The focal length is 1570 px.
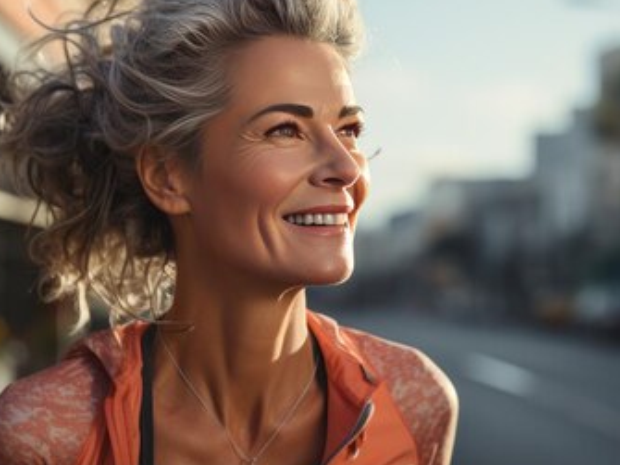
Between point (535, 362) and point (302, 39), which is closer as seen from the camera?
point (302, 39)

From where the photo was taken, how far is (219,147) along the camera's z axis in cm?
259

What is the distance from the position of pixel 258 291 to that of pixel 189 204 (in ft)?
0.62

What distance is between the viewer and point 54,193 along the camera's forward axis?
9.42 feet

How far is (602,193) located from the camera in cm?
7780

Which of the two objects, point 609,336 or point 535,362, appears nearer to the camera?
point 535,362

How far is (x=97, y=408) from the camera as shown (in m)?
2.49

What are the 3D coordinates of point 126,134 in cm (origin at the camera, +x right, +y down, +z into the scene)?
(-31, -17, 267)

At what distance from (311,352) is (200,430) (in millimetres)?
259

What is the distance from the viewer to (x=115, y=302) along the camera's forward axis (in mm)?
2925

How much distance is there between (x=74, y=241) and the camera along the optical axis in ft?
9.49

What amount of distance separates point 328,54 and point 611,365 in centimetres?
2767

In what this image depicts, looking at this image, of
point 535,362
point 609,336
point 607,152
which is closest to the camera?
point 535,362

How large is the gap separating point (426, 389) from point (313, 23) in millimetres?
651

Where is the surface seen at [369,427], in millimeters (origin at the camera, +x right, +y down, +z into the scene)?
(97, 320, 2583)

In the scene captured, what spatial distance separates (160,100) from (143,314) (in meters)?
0.47

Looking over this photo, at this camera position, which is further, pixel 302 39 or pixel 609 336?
pixel 609 336

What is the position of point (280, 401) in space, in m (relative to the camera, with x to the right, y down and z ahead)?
(-0.05, 0.30, 2.78)

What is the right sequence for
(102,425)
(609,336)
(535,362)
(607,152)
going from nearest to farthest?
(102,425)
(535,362)
(609,336)
(607,152)

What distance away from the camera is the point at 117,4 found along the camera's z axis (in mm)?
2939

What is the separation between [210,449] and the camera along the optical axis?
2690 mm

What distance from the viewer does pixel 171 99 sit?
2.59m

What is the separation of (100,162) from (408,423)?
2.37 feet
